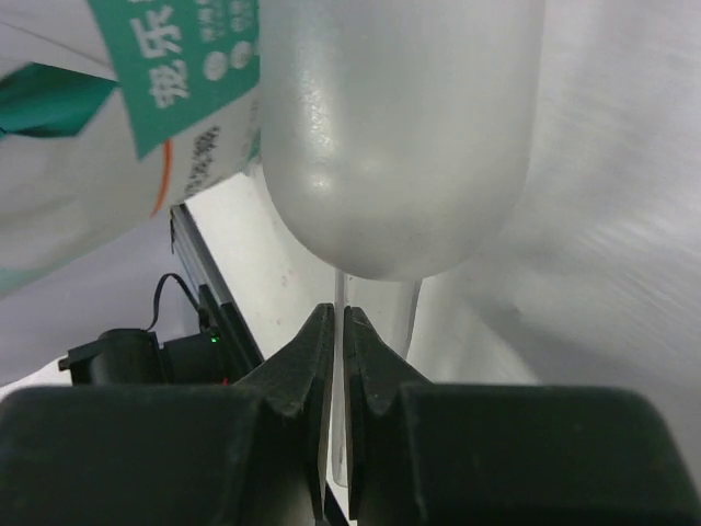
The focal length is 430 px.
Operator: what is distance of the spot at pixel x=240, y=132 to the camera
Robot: 23.6 cm
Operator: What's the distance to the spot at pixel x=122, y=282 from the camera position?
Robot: 70.4 cm
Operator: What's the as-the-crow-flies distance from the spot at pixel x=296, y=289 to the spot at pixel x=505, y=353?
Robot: 17.9 cm
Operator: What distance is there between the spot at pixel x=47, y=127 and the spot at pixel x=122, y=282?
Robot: 63.1 cm
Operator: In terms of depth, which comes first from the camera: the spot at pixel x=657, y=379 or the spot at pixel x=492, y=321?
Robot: the spot at pixel x=657, y=379
